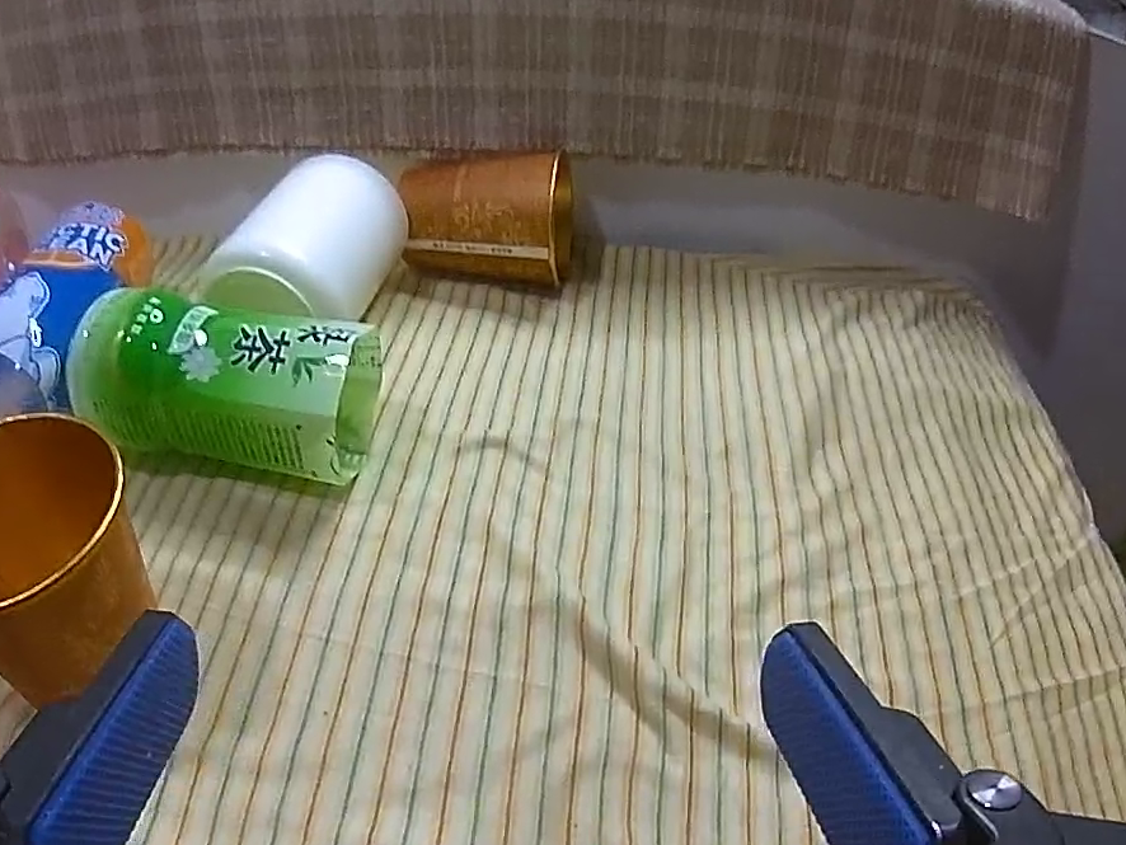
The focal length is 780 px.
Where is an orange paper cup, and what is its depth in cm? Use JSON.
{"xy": [483, 216], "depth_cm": 37.3}
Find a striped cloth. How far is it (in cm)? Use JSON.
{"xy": [371, 20], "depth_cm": 35.7}
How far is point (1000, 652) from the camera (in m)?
0.23
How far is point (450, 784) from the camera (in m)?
0.21
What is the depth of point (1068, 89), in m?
0.32
